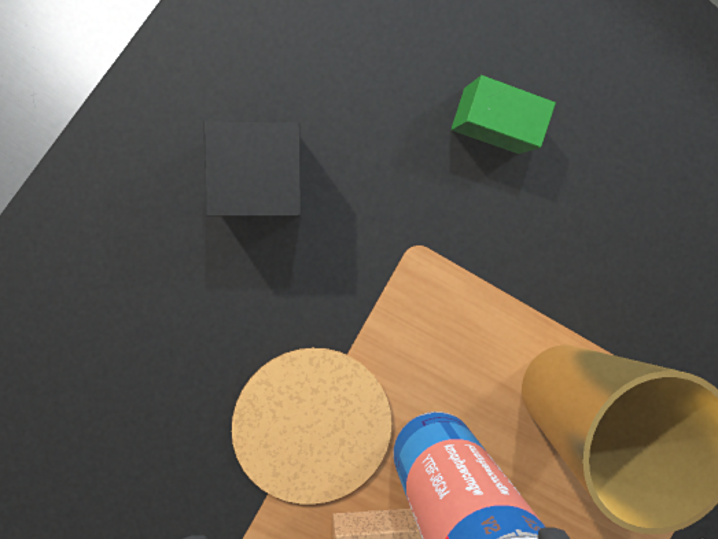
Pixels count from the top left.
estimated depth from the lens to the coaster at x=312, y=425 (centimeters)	32
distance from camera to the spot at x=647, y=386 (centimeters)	29
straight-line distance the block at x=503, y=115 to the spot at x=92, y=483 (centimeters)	32
